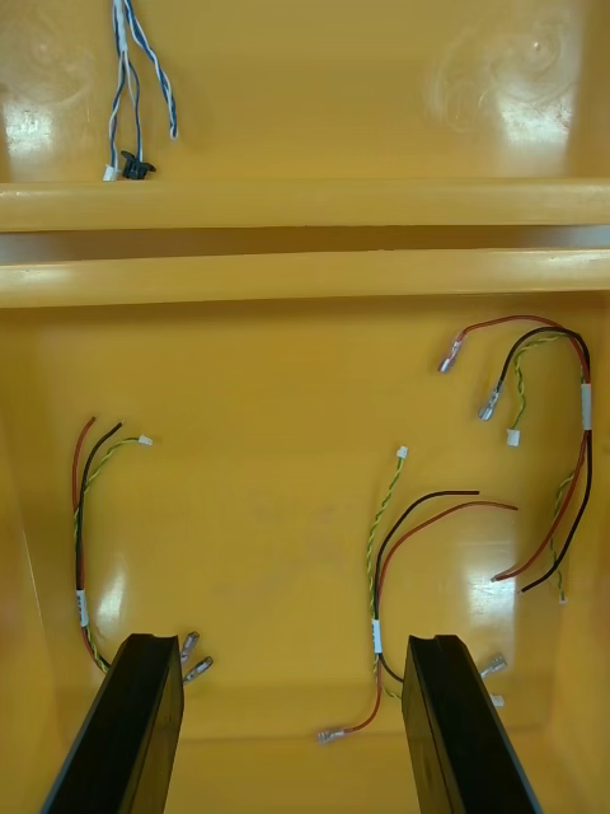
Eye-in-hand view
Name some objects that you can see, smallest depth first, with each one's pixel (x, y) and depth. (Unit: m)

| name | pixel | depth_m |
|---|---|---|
| yellow plastic bin | [346, 188] | 0.165 |
| blue white wire harness | [167, 93] | 0.210 |

